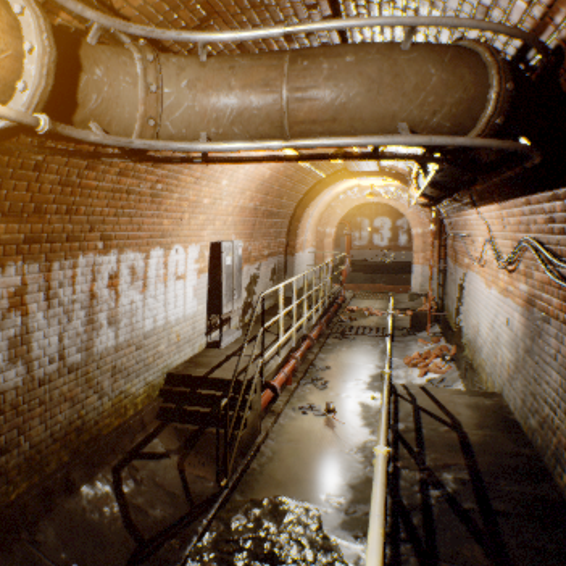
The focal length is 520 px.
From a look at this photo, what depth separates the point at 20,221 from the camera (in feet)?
13.8

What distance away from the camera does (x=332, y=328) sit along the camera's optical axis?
640 inches

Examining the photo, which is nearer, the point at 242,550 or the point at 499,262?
the point at 242,550

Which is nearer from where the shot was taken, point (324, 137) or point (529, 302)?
point (324, 137)

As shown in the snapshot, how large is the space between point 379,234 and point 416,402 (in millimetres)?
30190

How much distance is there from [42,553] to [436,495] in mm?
3373

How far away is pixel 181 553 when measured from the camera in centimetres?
474

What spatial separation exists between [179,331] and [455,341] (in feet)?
21.4

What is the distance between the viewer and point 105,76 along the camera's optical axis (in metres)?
2.18

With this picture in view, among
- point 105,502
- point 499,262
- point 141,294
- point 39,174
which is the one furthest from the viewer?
point 499,262

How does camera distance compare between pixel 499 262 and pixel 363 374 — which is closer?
pixel 499 262

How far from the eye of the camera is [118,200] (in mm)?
5676

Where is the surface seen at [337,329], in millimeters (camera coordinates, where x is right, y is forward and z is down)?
(1604, 16364, 1463)

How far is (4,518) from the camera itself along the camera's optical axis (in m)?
4.15

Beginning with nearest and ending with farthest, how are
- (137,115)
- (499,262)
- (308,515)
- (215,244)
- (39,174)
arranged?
(137,115) < (39,174) < (308,515) < (499,262) < (215,244)

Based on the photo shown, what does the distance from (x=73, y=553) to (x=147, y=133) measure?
12.8ft

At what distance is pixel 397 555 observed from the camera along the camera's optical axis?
356cm

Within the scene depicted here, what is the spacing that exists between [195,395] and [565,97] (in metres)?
5.65

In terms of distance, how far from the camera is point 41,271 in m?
4.61

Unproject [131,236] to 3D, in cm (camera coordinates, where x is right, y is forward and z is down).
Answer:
(-191, 623, -58)

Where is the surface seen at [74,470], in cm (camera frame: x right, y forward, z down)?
(-220, 517, 197)

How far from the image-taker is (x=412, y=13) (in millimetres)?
3815

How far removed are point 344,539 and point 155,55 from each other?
4911mm
